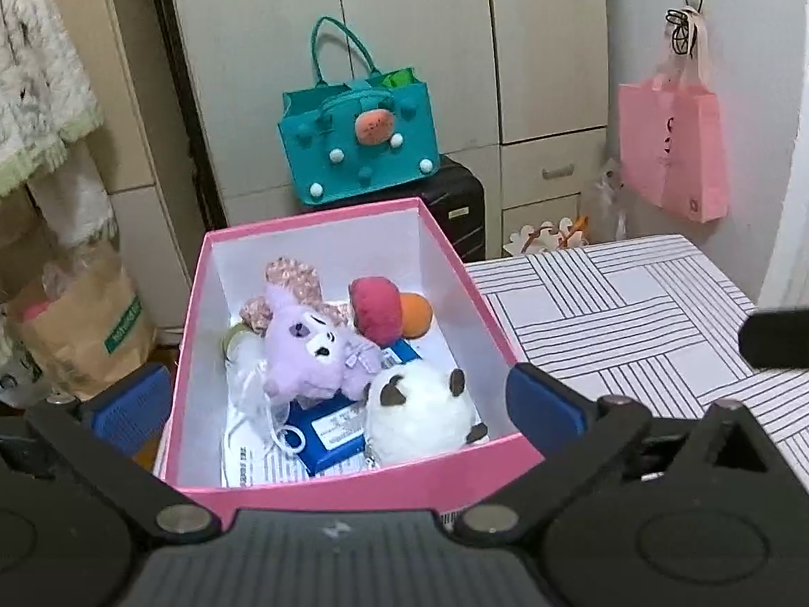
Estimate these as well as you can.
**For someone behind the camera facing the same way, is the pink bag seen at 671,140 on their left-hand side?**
No

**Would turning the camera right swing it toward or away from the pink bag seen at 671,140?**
Toward

